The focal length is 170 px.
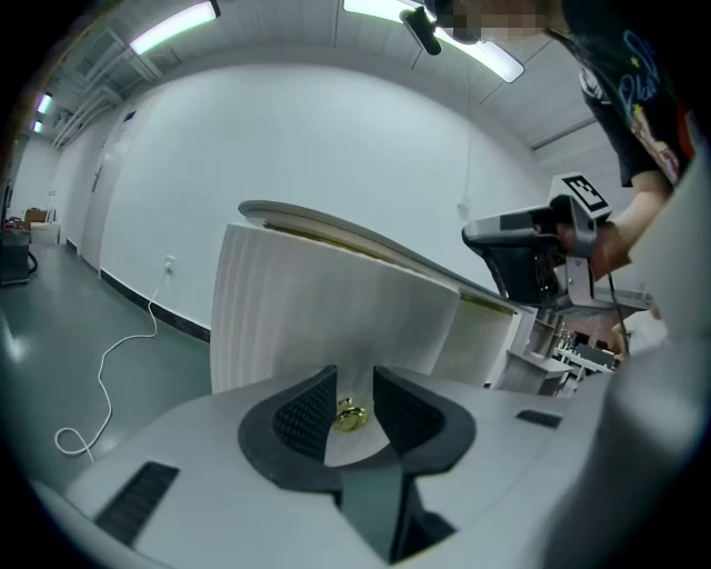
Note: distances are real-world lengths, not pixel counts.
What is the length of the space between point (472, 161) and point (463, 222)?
21.32 inches

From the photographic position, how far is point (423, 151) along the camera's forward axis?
2.953 ft

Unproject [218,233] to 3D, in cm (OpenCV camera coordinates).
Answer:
(-82.2, -30.5, 80.7)

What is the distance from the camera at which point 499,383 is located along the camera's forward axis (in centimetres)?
115.2

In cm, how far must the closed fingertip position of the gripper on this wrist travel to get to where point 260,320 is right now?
7.9

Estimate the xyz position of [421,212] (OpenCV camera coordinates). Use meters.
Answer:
(0.400, -0.445, 0.945)

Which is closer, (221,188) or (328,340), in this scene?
(328,340)

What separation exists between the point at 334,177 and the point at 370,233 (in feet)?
2.66

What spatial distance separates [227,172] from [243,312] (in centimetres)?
121.4

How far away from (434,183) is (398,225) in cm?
40.6

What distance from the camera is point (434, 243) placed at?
0.98 meters

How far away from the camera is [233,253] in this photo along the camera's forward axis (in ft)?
0.34

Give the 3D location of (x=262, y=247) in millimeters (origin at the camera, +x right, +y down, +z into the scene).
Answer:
(-62, -25, 101)

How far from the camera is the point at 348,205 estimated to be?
34.91 inches

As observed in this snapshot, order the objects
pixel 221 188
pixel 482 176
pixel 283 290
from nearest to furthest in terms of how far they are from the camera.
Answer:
pixel 283 290, pixel 221 188, pixel 482 176

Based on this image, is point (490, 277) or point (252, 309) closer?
point (252, 309)

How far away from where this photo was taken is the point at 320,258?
104 mm

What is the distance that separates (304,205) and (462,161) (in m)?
1.17

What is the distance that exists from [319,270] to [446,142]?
146.8 centimetres

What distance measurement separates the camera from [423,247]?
969 mm

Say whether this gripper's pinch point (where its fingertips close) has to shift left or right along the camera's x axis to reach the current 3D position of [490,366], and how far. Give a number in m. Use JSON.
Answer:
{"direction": "right", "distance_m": 0.574}

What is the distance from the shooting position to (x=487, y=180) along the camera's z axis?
38.71 inches

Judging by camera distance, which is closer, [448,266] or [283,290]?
[283,290]

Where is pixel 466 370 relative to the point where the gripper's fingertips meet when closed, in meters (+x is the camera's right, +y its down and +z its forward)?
(0.454, 0.308, 0.478)

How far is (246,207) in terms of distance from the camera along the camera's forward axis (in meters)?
0.26

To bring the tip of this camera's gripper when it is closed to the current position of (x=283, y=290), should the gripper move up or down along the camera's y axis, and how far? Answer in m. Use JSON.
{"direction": "up", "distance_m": 0.050}

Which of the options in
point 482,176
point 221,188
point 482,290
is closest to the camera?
point 482,290
